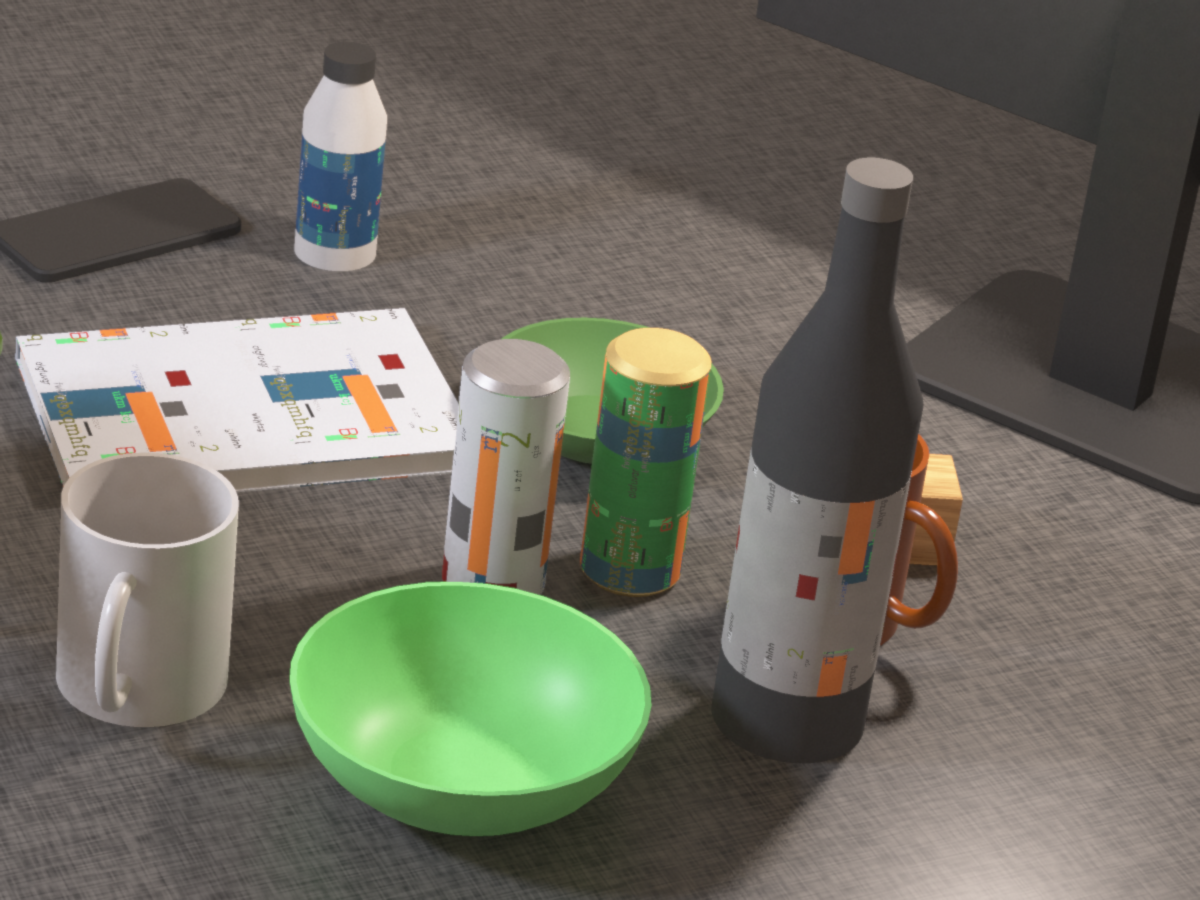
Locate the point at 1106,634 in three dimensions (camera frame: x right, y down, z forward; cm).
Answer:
(26.3, 9.6, 176.5)

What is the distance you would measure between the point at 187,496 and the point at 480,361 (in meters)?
0.159

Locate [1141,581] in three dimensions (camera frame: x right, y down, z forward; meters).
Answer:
(0.289, 0.070, 1.812)

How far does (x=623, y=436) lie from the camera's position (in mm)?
1696

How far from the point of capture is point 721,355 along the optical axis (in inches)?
77.58

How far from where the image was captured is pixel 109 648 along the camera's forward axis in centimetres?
154.3

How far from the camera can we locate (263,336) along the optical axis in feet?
6.241

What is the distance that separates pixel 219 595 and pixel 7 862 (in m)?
0.165

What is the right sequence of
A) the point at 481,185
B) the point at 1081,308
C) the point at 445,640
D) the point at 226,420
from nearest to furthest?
the point at 445,640, the point at 226,420, the point at 1081,308, the point at 481,185

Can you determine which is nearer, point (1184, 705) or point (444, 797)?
point (444, 797)

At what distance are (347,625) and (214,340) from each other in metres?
0.325

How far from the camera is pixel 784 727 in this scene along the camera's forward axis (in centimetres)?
162.9

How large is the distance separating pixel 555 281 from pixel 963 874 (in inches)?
22.44

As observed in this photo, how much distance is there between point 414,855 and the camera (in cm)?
154.8

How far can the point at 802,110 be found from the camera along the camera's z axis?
2.263 m

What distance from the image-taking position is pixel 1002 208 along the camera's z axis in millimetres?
2171

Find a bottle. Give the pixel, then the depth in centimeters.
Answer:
(824,498), 156.1 centimeters

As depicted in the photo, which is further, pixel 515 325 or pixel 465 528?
pixel 515 325
